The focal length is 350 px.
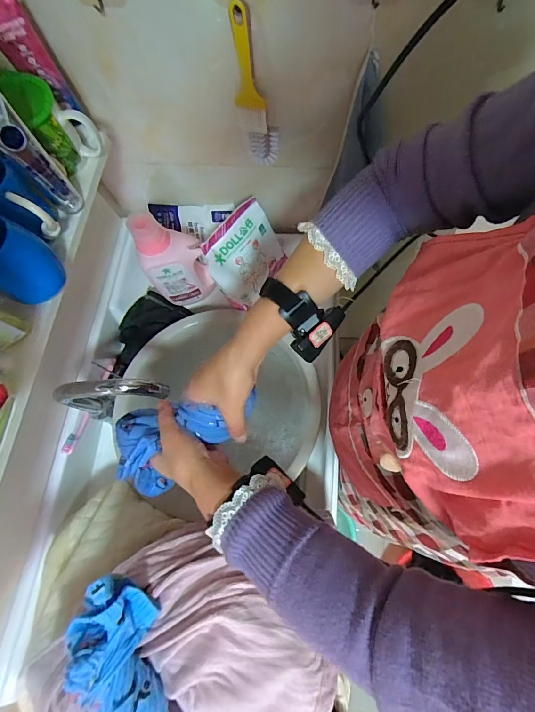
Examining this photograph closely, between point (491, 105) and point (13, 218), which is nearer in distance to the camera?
point (491, 105)

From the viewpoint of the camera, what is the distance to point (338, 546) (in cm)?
31.4

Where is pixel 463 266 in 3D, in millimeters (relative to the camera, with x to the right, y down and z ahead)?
(149, -68, 242)

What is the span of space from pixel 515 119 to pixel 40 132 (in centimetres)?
51.6

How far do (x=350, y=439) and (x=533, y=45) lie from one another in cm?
56.4

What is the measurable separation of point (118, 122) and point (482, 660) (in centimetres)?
74.3

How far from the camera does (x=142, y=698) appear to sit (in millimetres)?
385

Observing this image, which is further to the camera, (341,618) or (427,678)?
(341,618)

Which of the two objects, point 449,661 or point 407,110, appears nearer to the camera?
point 449,661

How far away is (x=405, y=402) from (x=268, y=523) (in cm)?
17.4

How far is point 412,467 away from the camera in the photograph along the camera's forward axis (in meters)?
0.260

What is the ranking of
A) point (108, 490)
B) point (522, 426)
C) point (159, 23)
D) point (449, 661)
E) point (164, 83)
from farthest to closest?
1. point (108, 490)
2. point (164, 83)
3. point (159, 23)
4. point (449, 661)
5. point (522, 426)

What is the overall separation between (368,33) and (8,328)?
22.03 inches

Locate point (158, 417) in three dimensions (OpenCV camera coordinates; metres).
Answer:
(-0.124, 0.071, 0.453)

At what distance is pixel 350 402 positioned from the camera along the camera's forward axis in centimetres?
44.9

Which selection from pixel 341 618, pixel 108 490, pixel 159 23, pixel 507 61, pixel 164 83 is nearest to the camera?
pixel 341 618

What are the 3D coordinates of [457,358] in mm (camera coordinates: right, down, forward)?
(127, 1, 218)

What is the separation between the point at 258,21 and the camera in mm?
410

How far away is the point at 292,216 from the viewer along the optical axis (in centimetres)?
75.3

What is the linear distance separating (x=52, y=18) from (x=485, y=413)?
24.48 inches

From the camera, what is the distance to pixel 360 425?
0.425m

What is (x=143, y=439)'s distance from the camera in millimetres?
435

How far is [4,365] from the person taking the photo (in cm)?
45.8
